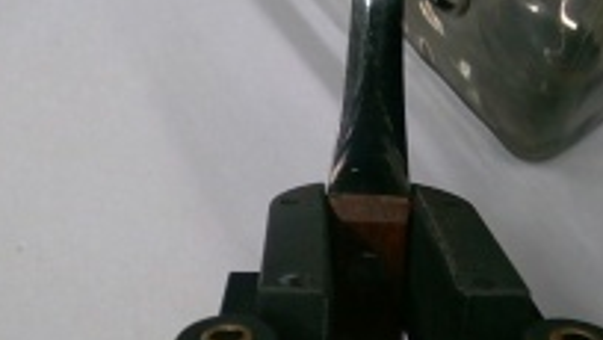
The distance between the camera and the fork at 376,57 comes out to 102 mm.
The distance between the lens and the bin at 574,28 is 128 mm.
Comparing the point at 246,181 with the point at 498,285, the nearer to the camera is the point at 498,285.
In camera coordinates, the point at 370,172 has a depth of 93 mm.
In camera coordinates, the point at 468,48 has a depth of 166 mm.
